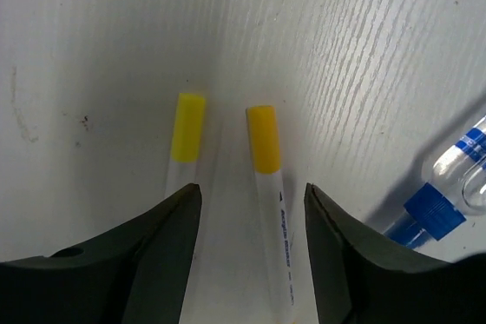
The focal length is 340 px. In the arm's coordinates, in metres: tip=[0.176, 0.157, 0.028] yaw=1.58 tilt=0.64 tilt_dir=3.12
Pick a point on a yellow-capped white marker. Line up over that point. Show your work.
Yellow-capped white marker: at (262, 122)
Where the gripper would land: (252, 178)
Error right in the picture ≈ 0.004 m
Error up in the picture ≈ 0.029 m
Picture right, in the arm's axes = (cos(yaw), sin(yaw)) = (cos(1.58), sin(1.58)) = (-0.009, 1.000)
Picture up, in the arm's axes = (-sin(yaw), cos(yaw)) = (-1.000, -0.009)
Move = error right · picture right + error up · picture up = 0.004 · (-0.009, 1.000) + 0.029 · (-1.000, -0.009) = (-0.029, 0.004) m
New position = tip + move = (0.176, 0.157) + (-0.029, 0.004) = (0.147, 0.161) m
Length of the move = √((-0.029)² + 0.004²) = 0.029 m
Lined up already (within 0.02 m)? 0.029 ≥ 0.02, so no
